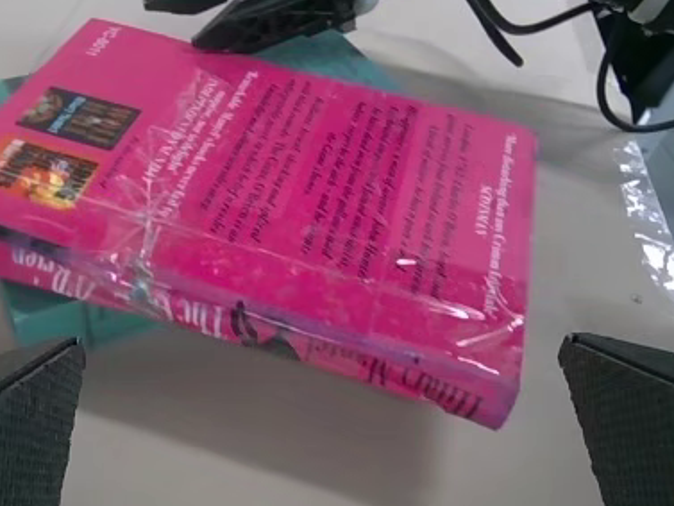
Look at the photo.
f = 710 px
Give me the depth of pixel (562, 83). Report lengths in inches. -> 19.5 in
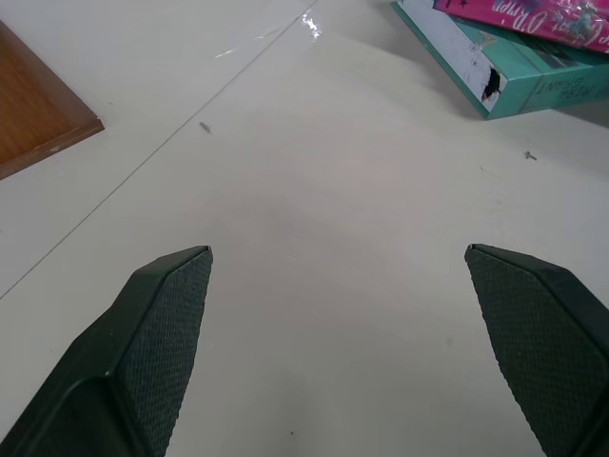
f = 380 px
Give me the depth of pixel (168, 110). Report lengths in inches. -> 9.2 in
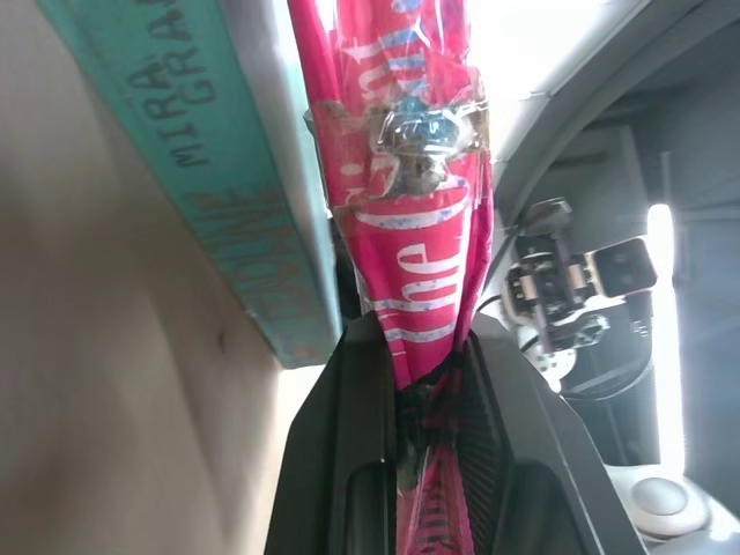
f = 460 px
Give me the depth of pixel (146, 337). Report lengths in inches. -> 3.6 in
